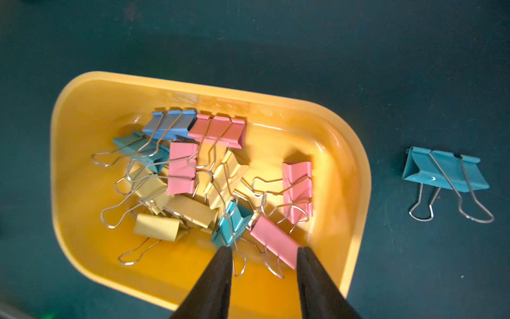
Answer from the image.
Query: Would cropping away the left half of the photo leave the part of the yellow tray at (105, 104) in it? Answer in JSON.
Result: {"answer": "no"}
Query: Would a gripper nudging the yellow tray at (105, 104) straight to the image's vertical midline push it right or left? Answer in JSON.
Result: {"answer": "right"}
